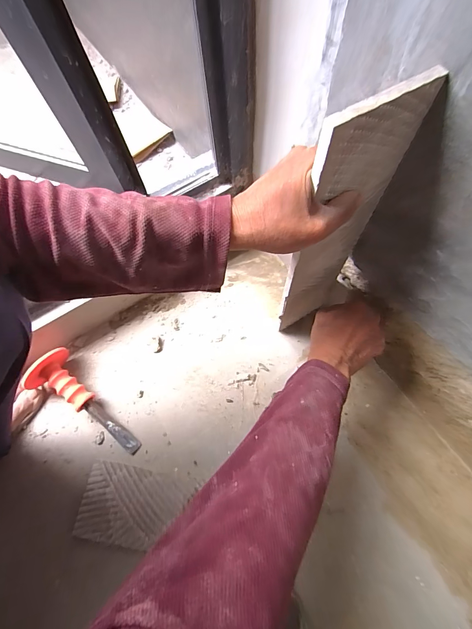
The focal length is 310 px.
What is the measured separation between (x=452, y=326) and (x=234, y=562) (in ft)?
0.979

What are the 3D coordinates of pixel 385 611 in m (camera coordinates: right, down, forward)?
(0.183, 0.363, 0.402)

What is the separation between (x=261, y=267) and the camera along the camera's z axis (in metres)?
0.597

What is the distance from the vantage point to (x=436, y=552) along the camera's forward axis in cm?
41.9

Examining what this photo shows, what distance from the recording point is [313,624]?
0.412 meters

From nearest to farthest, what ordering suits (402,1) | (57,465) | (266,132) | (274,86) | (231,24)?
1. (402,1)
2. (231,24)
3. (274,86)
4. (266,132)
5. (57,465)

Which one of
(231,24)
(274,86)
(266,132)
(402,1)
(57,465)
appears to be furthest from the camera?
(57,465)

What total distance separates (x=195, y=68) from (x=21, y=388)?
59.2 cm

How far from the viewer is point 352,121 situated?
0.616ft

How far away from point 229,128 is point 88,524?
1.920 feet

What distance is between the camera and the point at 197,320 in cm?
56.3

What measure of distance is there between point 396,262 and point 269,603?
0.313m

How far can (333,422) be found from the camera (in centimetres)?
31.6

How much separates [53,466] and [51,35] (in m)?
0.543

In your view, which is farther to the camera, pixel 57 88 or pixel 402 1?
pixel 57 88

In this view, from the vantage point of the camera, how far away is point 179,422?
0.497 meters

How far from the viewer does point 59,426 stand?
20.04 inches

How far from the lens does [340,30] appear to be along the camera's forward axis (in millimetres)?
246

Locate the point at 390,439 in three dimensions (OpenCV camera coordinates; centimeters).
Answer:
(23.1, 18.5, 47.4)

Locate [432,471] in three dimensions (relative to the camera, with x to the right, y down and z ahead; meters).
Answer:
(0.280, 0.221, 0.455)

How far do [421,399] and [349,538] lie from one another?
221 millimetres

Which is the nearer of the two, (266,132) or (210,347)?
(266,132)

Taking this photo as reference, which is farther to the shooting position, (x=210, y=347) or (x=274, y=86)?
(x=210, y=347)
